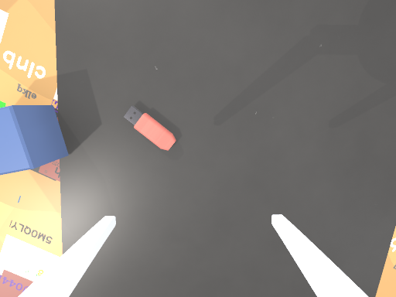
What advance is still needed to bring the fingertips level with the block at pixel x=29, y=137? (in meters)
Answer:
About 0.043 meters
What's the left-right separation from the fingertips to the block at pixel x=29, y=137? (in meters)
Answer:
Left 0.118 meters
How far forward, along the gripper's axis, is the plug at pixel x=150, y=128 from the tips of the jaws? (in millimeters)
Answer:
About 69 millimeters
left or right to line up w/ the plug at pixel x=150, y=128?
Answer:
Left
